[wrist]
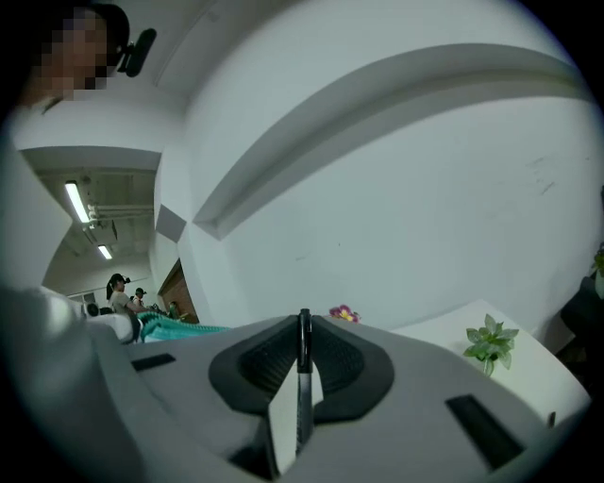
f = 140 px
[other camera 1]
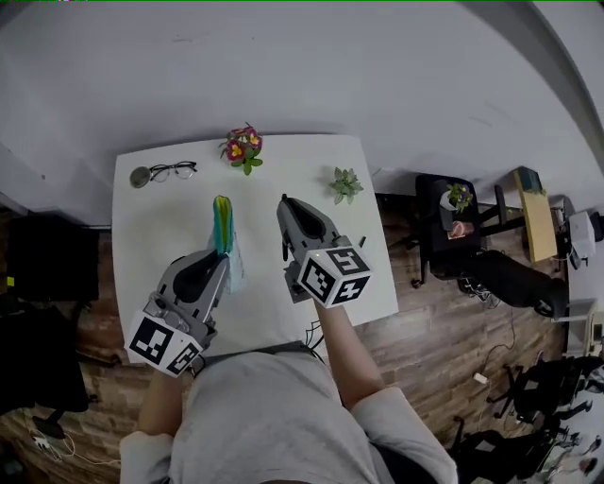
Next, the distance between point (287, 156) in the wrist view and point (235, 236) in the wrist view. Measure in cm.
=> 53.8 cm
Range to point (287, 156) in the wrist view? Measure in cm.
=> 56.6 cm
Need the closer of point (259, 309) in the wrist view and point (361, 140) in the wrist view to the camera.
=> Point (361, 140) in the wrist view
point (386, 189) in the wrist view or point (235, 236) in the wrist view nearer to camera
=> Point (386, 189) in the wrist view
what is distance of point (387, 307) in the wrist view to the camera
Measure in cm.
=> 43.2 cm
